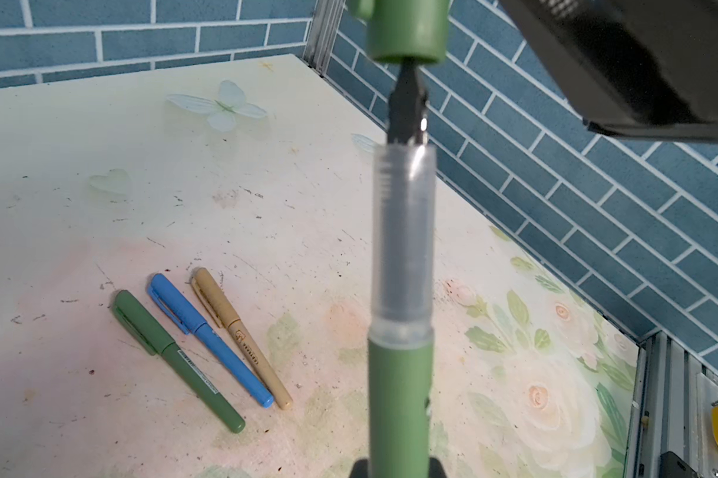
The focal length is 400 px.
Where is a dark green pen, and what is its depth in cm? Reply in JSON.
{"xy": [139, 322], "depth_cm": 29.6}
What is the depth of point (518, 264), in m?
0.560
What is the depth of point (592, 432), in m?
0.424
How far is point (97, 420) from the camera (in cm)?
25.7
